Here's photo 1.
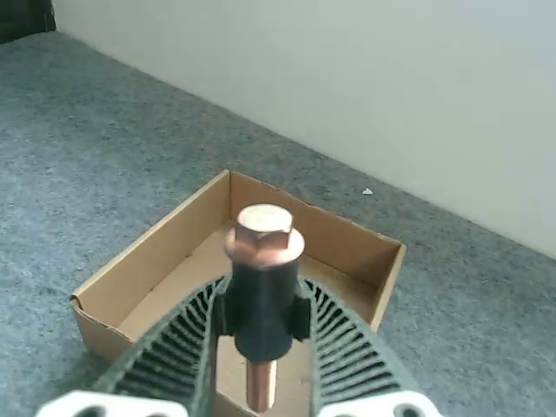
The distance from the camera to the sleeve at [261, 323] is 11.1 centimetres.
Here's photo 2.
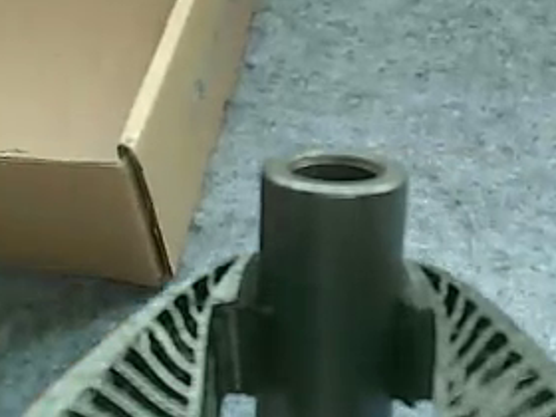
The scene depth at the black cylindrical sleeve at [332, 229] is 10.9 centimetres.
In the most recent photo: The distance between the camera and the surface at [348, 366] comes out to 11.5 centimetres.
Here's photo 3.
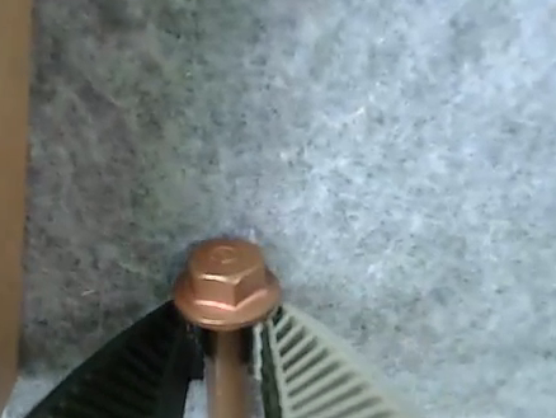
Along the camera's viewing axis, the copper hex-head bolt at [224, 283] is 10.5 centimetres out.
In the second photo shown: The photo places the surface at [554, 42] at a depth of 29.8 centimetres.
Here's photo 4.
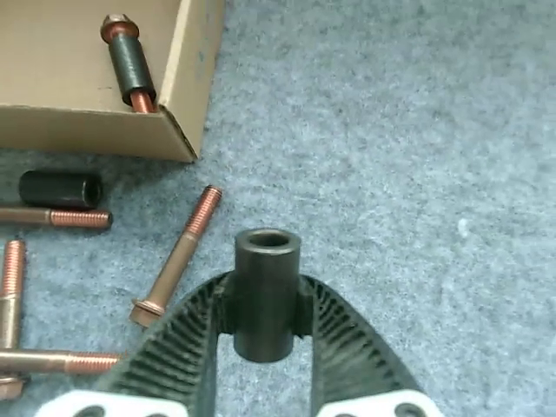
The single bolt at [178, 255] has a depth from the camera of 18.9 centimetres.
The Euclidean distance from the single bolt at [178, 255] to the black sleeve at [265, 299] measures 9.4 centimetres.
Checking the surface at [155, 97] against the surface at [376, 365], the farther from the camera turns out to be the surface at [155, 97].
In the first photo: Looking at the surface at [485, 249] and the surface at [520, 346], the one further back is the surface at [485, 249].
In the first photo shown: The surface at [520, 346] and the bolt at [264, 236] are 27.5 centimetres apart.
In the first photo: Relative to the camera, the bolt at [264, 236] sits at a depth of 10.2 centimetres.
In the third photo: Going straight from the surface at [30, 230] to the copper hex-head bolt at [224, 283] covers 4.1 centimetres.
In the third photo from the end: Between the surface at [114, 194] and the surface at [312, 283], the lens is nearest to the surface at [312, 283].
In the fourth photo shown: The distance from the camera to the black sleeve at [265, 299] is 10.8 centimetres.
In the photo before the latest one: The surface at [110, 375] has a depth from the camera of 9.9 centimetres.
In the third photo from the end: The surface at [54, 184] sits 21.9 centimetres from the camera.
